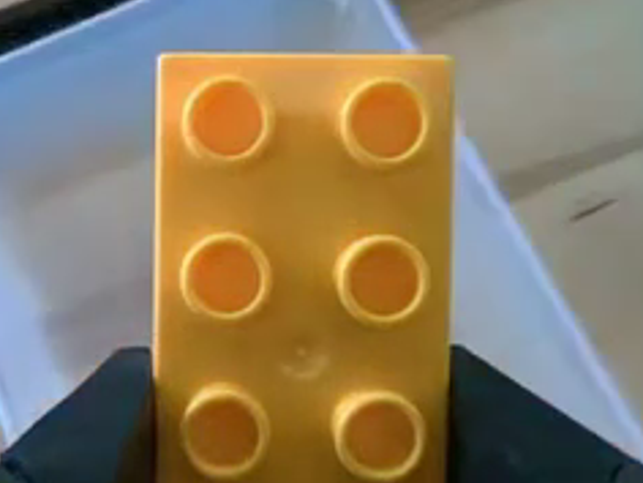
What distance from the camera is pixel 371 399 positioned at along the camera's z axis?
0.088 m

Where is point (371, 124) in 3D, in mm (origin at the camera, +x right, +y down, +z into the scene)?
(5, -12, 91)

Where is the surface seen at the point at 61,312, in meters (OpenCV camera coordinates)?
(-0.080, 0.022, 0.262)

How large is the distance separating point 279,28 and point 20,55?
77 millimetres

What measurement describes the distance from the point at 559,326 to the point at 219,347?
5.45 inches

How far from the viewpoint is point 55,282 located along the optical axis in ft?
0.868

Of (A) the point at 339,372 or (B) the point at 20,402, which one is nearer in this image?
(A) the point at 339,372

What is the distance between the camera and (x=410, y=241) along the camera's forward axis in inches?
3.58

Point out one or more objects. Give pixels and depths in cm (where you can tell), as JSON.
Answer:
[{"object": "yellow studded block", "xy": [306, 208], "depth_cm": 9.0}, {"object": "clear bin", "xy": [74, 154]}]

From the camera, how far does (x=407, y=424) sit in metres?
0.090

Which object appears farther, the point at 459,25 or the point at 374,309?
the point at 459,25

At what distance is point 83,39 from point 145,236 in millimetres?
71

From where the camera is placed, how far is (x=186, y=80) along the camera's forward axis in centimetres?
9.0

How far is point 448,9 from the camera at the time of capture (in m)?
0.300

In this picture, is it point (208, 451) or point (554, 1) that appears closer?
point (208, 451)

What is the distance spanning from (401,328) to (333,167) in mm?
18

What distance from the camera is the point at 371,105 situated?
3.57 inches

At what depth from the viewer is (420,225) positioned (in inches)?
3.58
